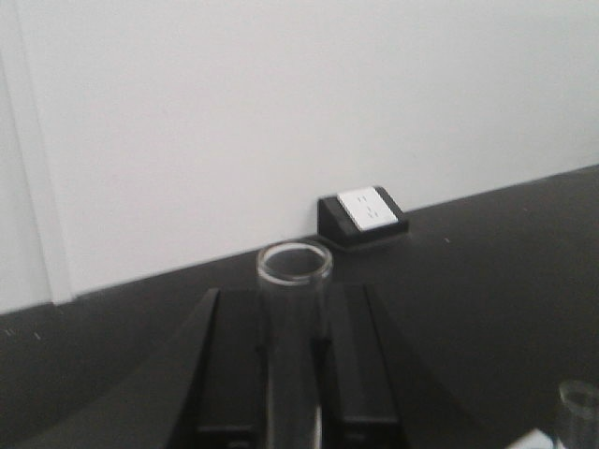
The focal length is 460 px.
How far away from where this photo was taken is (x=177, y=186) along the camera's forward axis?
70.0 centimetres

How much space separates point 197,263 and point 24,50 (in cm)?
37.9

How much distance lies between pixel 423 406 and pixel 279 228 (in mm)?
743

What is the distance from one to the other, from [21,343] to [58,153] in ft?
0.780

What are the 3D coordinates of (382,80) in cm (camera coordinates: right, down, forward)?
(17.0, -22.9, 85.0)

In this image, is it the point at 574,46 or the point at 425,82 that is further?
the point at 574,46

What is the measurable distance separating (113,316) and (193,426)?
0.581 meters

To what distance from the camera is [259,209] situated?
787 mm

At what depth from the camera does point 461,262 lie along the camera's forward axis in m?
0.735

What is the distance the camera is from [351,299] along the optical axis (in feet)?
0.363

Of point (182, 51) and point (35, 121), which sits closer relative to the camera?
point (35, 121)

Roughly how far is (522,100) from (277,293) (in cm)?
114.5

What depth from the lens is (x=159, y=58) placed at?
639 mm

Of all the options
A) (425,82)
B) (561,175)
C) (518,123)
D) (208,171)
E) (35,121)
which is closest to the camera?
(35,121)

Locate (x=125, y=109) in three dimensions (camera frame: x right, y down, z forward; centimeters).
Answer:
(-22.4, -13.1, 63.4)

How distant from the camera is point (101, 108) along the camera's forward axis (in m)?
0.617

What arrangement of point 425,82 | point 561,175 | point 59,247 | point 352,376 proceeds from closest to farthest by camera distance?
point 352,376 < point 59,247 < point 425,82 < point 561,175

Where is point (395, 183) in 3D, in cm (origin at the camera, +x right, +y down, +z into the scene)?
(21.5, -4.4, 93.7)

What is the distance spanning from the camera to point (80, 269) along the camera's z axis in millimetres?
659

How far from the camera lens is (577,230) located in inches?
33.28

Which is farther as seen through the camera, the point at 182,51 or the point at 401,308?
the point at 182,51

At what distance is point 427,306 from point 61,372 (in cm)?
44.4

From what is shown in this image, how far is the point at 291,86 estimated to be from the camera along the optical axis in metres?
0.756
